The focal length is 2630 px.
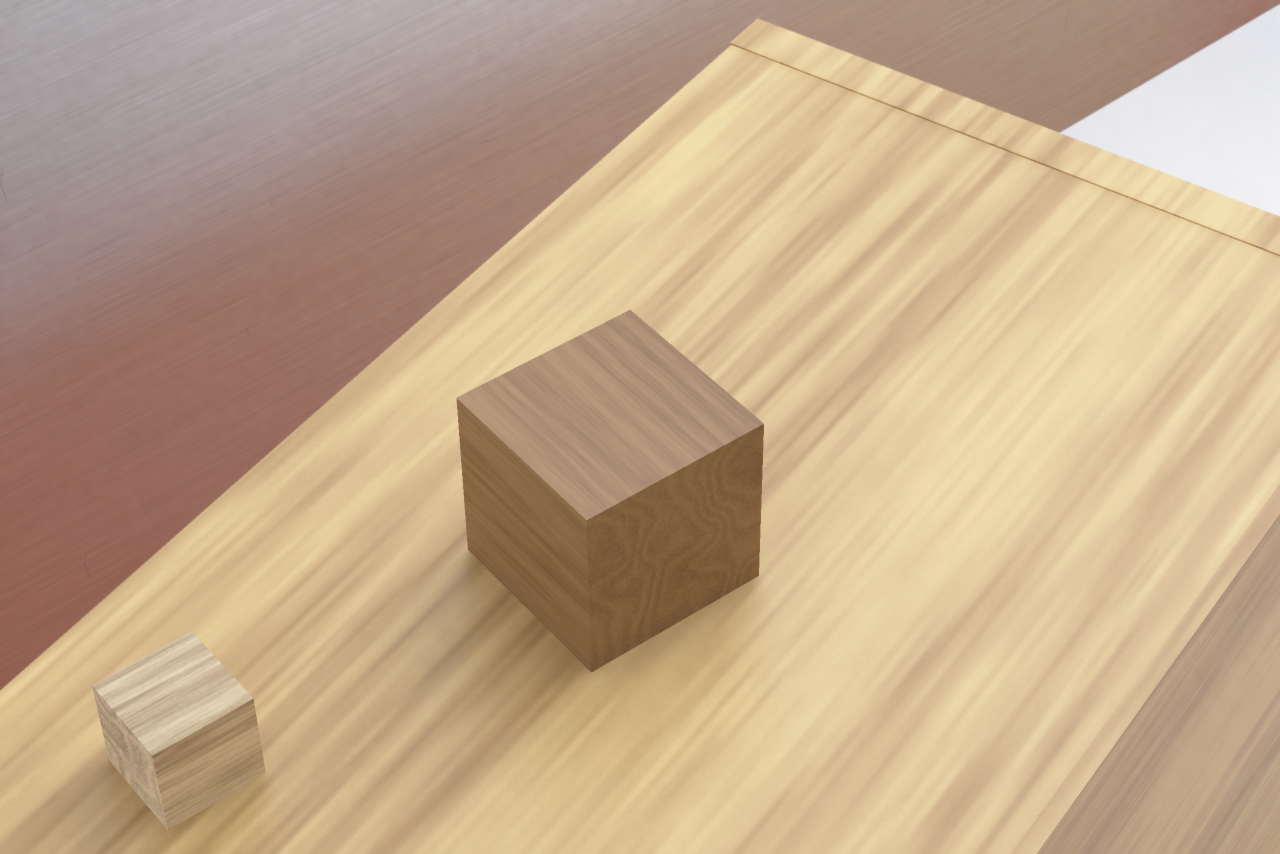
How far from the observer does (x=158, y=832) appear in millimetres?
510

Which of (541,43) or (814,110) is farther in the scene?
(541,43)

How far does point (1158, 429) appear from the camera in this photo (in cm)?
59.1

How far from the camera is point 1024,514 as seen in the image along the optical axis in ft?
1.88

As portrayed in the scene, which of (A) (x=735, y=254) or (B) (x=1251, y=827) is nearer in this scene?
(A) (x=735, y=254)

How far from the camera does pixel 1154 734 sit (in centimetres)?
55.2

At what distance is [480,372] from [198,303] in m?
0.49

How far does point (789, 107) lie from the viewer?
680mm

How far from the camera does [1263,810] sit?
0.70 meters

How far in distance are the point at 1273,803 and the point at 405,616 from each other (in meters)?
0.28

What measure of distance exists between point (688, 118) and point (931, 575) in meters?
0.17

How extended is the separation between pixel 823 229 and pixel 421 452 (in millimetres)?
122

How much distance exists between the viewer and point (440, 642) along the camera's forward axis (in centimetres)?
54.6

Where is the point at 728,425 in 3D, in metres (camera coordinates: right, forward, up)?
(0.018, 0.528, 0.000)

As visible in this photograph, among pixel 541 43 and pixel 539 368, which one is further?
pixel 541 43

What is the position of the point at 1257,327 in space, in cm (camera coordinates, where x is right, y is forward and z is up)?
(14.5, 61.6, 2.3)

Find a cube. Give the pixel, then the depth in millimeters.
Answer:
(611, 487), 515 millimeters

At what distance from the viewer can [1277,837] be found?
2.432 feet
